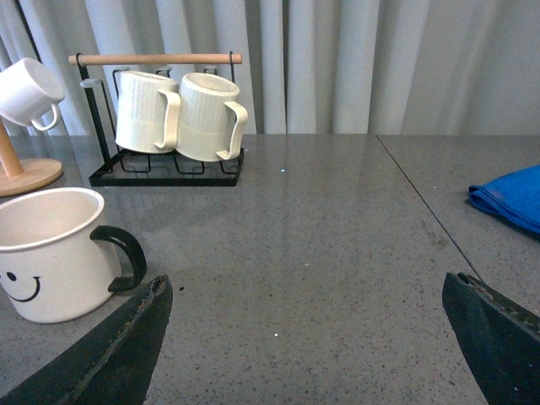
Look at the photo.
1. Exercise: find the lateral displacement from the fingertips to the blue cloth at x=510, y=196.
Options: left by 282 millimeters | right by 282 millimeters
right by 282 millimeters
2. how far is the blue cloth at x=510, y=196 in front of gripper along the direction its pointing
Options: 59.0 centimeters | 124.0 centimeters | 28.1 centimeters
28.1 centimeters
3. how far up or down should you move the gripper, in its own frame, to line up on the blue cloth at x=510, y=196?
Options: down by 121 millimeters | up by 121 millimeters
down by 121 millimeters
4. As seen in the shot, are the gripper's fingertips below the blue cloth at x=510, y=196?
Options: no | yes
yes
